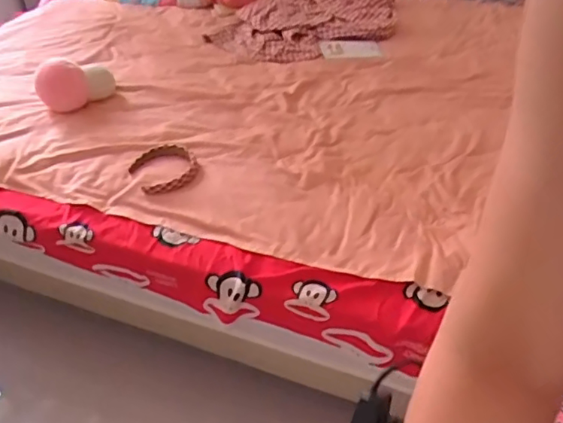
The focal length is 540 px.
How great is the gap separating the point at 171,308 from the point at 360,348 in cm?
45.1

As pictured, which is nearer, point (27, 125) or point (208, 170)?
point (208, 170)

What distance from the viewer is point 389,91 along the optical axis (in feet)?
5.362

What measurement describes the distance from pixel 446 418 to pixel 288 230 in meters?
0.799

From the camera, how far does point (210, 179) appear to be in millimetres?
1269

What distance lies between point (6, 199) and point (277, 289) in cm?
69.9

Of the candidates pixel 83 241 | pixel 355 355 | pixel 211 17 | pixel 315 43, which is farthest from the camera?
pixel 211 17

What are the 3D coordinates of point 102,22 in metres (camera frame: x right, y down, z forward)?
(-0.644, -0.680, 1.924)

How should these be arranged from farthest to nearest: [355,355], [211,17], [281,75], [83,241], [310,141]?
[211,17] → [281,75] → [310,141] → [83,241] → [355,355]

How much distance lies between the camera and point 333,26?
1953 millimetres

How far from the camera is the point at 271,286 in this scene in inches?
42.93

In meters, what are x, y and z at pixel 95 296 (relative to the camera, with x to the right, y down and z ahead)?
(-0.492, 0.223, 1.411)

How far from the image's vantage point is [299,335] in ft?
3.704

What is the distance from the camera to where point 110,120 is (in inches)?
57.10

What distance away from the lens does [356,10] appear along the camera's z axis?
203.6cm

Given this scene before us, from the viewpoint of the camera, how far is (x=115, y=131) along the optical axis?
142.3 cm

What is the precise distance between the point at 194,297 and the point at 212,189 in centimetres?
25.0

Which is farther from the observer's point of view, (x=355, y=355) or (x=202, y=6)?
(x=202, y=6)

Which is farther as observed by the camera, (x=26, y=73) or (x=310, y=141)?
(x=26, y=73)

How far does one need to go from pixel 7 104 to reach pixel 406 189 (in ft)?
3.778

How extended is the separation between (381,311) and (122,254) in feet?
1.893

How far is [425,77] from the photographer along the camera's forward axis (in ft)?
5.789

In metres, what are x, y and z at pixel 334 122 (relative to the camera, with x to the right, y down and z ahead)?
(0.147, -0.248, 1.501)
